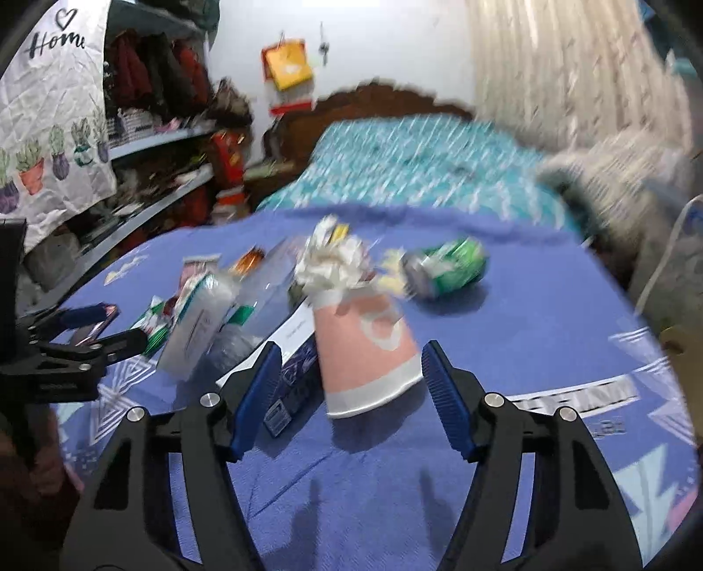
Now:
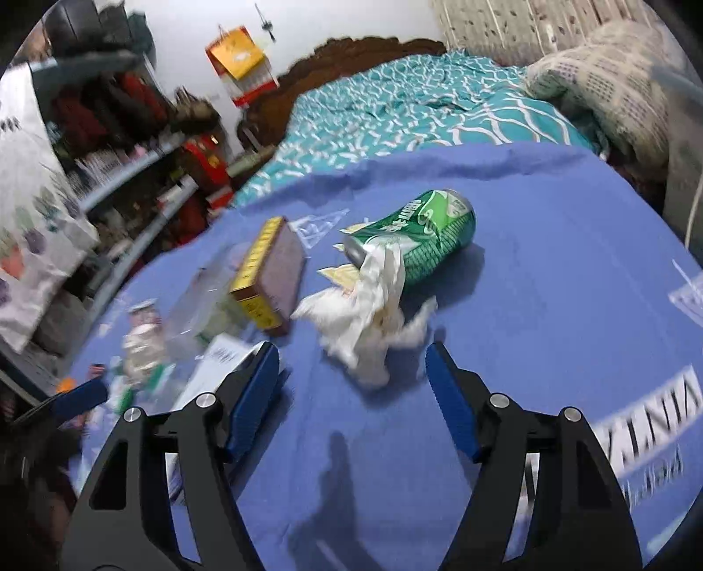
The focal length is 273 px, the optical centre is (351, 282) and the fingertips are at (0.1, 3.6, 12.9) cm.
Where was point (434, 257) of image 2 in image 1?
[460, 282]
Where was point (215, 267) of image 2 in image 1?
[273, 250]
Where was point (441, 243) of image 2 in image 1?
[467, 270]
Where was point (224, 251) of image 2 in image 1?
[284, 239]
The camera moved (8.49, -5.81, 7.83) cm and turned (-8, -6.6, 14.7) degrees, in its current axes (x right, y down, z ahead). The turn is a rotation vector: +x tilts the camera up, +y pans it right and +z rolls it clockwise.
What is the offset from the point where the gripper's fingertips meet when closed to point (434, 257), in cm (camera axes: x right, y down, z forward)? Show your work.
Same point in image 1: (460, 282)
Lens distortion: too large to triangulate
Depth ≈ 17.3 cm
Right of the camera ≈ 5.5 cm
Down from the camera ≈ -1.6 cm
Offset = (right, down, depth) − fingertips = (5.5, -1.6, 17.3) − (0.1, 3.6, 12.9) = (5.4, -5.2, 4.4) cm
Would closing now pinch that exact spot? no
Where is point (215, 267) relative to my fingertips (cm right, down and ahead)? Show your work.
Same point in image 1: (273, 250)
Lens distortion: too large to triangulate
Depth ≈ 24.6 cm
Right of the camera ≈ -13.5 cm
Down from the camera ≈ -1.5 cm
Offset = (right, down, depth) − fingertips = (-13.5, -1.5, 24.6) − (0.1, 3.6, 12.9) = (-13.6, -5.1, 11.7) cm
Would closing now pinch that exact spot? no
